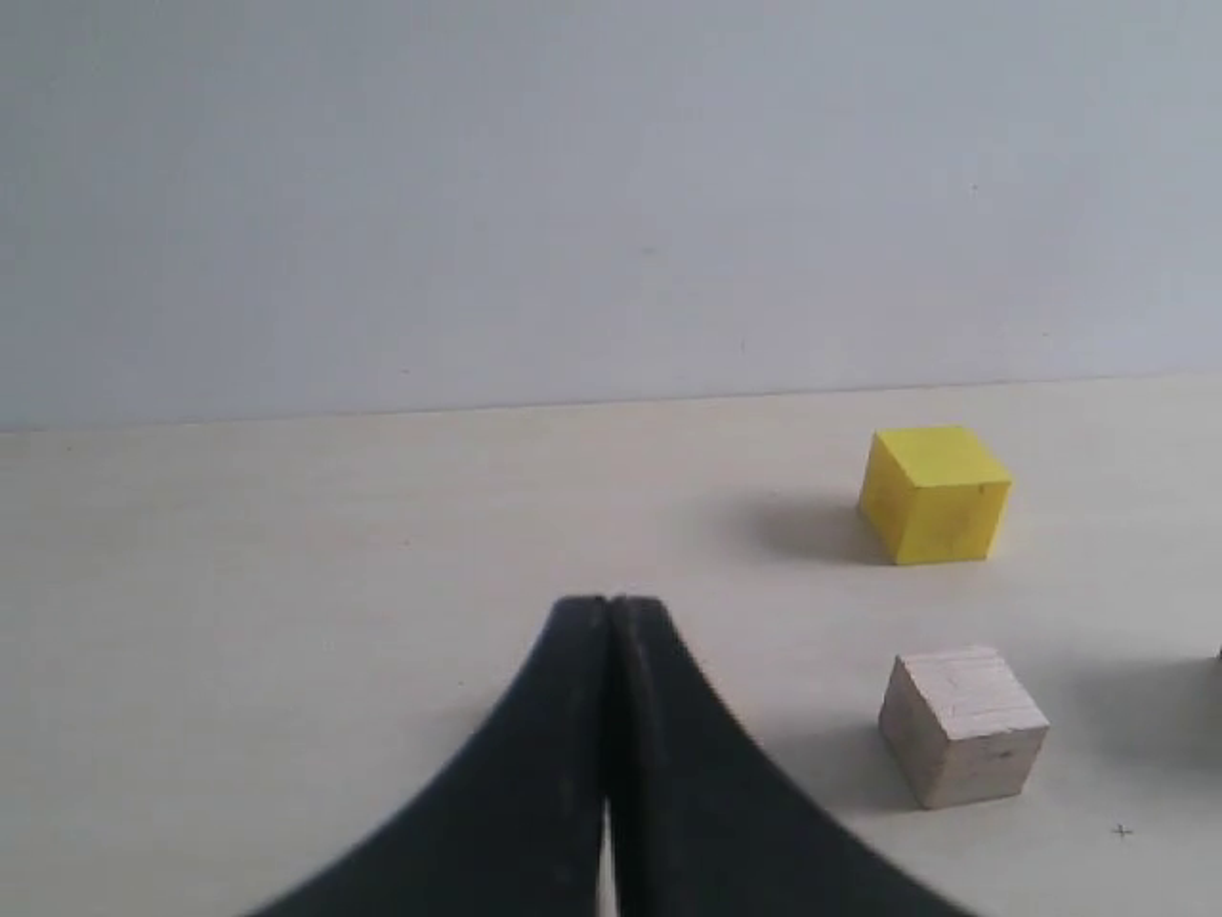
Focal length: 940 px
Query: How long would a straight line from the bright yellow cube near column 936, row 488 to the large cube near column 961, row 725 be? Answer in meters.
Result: 0.163 m
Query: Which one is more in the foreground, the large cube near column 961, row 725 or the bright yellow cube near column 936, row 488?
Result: the large cube
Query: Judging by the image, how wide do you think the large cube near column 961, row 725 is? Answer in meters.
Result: 0.072 m
